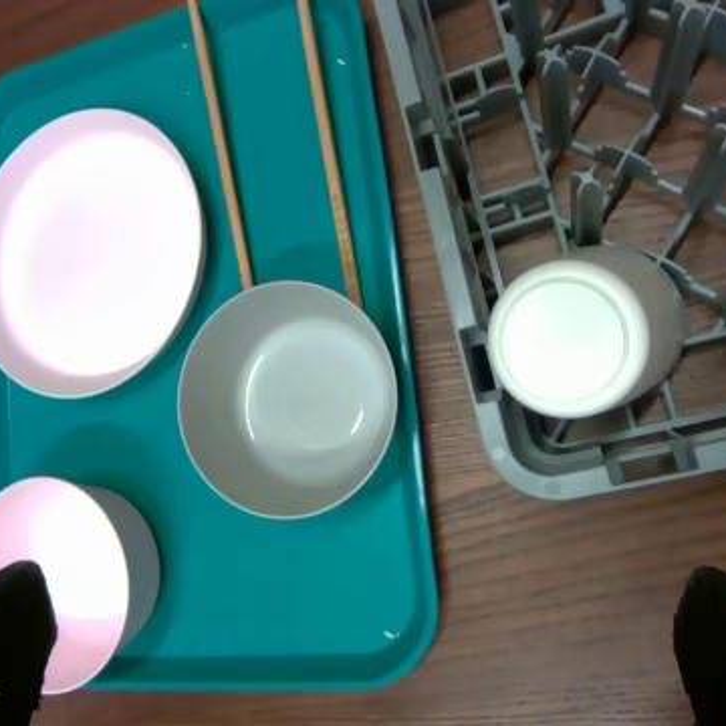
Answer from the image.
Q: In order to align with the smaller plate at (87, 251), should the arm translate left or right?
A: Left.
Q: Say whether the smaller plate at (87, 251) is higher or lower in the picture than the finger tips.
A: Higher.
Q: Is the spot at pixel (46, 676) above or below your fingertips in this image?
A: Below.
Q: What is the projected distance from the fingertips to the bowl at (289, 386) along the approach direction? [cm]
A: 26.3 centimetres.
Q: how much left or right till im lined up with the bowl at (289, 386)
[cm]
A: Left by 4.3 centimetres.
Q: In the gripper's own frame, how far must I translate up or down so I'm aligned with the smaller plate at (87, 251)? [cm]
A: Down by 4.2 centimetres.
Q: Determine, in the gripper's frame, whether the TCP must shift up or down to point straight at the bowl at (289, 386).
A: Down.
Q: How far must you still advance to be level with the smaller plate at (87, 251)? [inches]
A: 13.7 inches.
